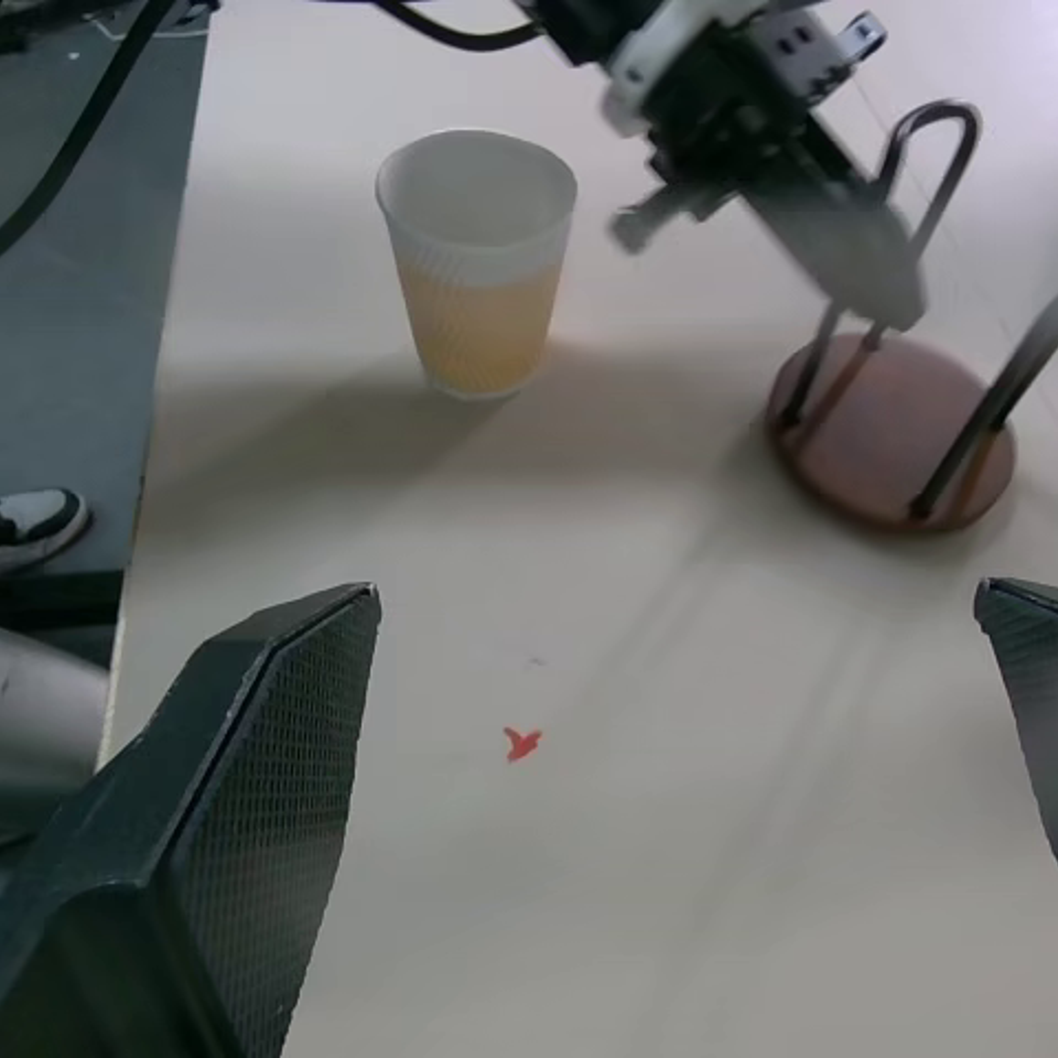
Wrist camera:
the paper cup at (479, 203)_width: 6.1 cm
depth reading for the sneaker at (38, 523): 116.6 cm
longest extent of the paper cup at (479, 203): 10.1 cm
camera depth of the paper cup at (479, 203): 33.6 cm
